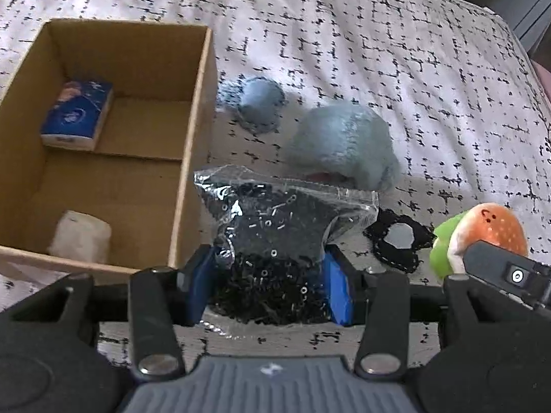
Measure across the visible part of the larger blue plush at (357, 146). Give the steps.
True span ~ 9.3 cm
Endpoints: (295, 132), (396, 156)
Span in the image = sqrt((396 - 295)**2 + (156 - 132)**2) = 104 px
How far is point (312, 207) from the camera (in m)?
0.149
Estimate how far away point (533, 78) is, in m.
0.523
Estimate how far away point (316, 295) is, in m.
0.136
